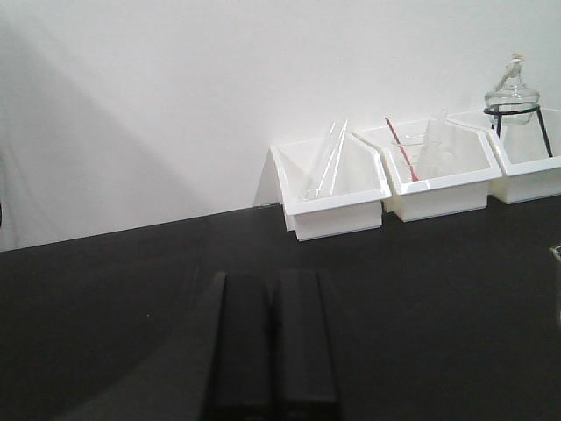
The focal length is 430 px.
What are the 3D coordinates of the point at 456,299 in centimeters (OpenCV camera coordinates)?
(19.0, 11.2, 44.9)

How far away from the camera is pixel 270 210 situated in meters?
0.81

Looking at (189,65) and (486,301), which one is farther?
(189,65)

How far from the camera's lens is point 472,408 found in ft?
1.04

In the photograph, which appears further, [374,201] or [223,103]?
[223,103]

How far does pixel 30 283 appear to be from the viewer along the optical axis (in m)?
0.67

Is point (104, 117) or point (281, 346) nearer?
point (281, 346)

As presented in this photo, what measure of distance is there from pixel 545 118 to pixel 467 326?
59.5 cm

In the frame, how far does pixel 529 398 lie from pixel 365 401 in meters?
0.33

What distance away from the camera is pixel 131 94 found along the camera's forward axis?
0.78m

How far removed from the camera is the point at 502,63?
32.46 inches

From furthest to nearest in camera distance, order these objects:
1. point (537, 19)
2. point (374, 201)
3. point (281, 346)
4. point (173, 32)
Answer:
point (537, 19) → point (173, 32) → point (374, 201) → point (281, 346)

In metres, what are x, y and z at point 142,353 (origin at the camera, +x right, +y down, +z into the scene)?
(-0.133, 0.169, 0.451)

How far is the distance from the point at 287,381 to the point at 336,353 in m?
0.01

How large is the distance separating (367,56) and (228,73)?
256 millimetres

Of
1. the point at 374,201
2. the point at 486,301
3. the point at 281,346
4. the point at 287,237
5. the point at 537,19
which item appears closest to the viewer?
the point at 281,346

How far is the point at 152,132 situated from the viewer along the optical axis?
797mm

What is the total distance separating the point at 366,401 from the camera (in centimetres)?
6.8

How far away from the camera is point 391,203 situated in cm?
68.1

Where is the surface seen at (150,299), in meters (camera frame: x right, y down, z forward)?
(-0.155, 0.140, 0.559)

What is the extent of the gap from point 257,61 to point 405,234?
1.307 ft

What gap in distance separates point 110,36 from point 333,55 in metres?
0.39

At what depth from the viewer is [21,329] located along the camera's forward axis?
0.54 metres
